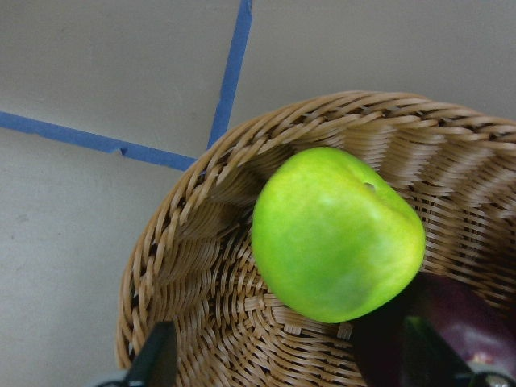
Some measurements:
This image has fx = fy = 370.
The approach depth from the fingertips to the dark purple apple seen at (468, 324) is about 1.4 centimeters.
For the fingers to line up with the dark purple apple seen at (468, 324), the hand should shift 8.6 centimeters to the right.
